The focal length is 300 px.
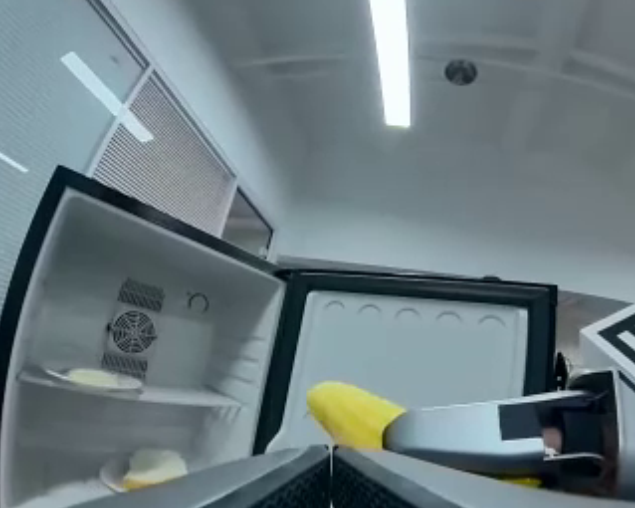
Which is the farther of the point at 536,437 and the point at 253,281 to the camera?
the point at 253,281

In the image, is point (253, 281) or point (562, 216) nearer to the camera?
point (253, 281)

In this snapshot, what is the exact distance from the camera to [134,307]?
52.3 cm

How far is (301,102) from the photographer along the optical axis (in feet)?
9.77

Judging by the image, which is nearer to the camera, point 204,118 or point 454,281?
point 454,281

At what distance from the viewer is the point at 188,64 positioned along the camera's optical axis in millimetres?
1779

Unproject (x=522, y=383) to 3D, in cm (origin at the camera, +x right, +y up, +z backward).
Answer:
(26.3, -15.9, -31.5)

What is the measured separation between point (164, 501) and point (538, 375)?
41.6cm

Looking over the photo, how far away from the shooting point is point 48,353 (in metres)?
0.40

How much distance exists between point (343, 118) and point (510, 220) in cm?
199.8

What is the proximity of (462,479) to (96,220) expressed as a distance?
47.5 cm

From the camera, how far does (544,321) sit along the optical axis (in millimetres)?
328

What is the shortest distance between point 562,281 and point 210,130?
10.935 feet

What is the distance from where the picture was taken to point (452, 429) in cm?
11.8

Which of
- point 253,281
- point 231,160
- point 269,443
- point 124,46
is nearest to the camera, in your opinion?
point 269,443

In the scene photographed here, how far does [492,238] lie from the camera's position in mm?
2708

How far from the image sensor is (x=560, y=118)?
7.788ft

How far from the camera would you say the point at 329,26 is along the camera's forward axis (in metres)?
2.23

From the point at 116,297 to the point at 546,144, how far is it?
3761 mm

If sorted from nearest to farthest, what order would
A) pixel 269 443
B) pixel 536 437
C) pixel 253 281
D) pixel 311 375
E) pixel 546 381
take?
pixel 536 437, pixel 546 381, pixel 269 443, pixel 311 375, pixel 253 281

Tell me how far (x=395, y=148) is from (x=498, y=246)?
1.55m

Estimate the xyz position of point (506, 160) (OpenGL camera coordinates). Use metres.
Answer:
(2.028, 1.060, -2.915)

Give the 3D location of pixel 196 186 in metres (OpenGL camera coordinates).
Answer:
(-0.836, 0.480, -2.007)
